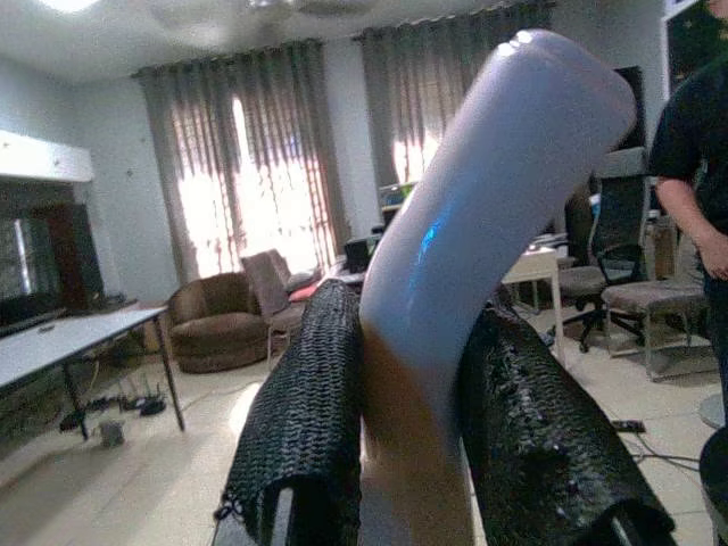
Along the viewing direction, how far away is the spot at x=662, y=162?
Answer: ~105.3 cm
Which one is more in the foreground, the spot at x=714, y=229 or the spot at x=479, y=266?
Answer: The spot at x=479, y=266
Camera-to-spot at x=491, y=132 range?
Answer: ~7.7 cm
